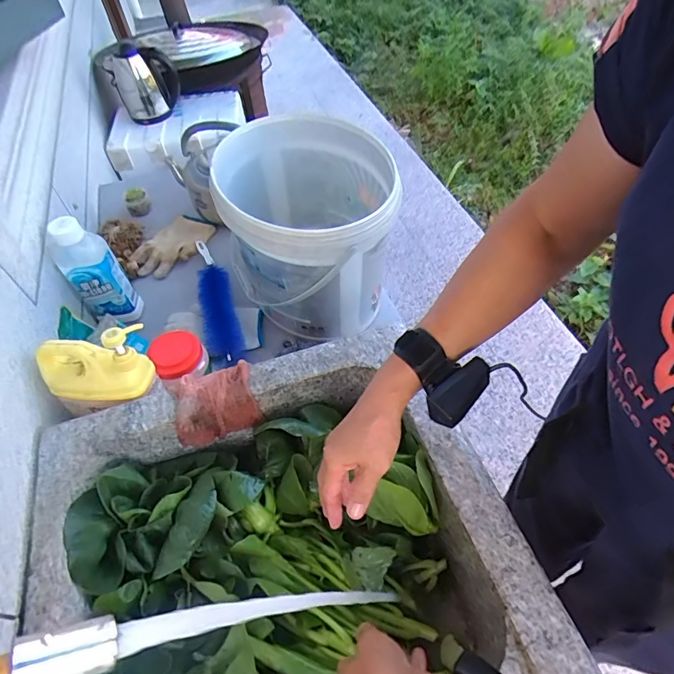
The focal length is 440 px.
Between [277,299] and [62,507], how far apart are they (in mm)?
431

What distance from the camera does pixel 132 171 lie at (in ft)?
4.708

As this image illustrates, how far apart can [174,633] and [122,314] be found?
0.759m

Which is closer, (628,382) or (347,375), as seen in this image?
(628,382)

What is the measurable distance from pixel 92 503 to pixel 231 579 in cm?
21.4

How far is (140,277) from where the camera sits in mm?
991

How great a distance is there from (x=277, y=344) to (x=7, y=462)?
1.538 feet

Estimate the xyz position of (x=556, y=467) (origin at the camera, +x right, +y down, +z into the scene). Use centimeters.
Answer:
(26.0, 15.5, 52.6)

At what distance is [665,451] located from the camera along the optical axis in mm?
260

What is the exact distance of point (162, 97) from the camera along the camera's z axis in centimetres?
150.9

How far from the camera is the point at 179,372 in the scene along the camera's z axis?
692mm

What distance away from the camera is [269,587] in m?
0.559

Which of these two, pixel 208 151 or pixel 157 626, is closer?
pixel 157 626

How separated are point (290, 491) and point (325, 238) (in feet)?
1.188

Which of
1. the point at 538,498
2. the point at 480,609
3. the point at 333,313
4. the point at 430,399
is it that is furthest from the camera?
the point at 333,313

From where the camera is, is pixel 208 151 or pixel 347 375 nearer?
pixel 347 375

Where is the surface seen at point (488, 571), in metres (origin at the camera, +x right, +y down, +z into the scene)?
(0.161, 0.249, 0.472)

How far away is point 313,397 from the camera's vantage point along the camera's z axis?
26.41 inches

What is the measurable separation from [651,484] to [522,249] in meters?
0.212

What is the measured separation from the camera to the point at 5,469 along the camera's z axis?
517mm

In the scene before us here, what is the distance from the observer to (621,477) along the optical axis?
1.117 feet

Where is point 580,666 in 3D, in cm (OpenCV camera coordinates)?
(22.9, 31.0, 41.8)

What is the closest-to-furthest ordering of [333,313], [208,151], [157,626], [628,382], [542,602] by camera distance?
[157,626]
[628,382]
[542,602]
[333,313]
[208,151]
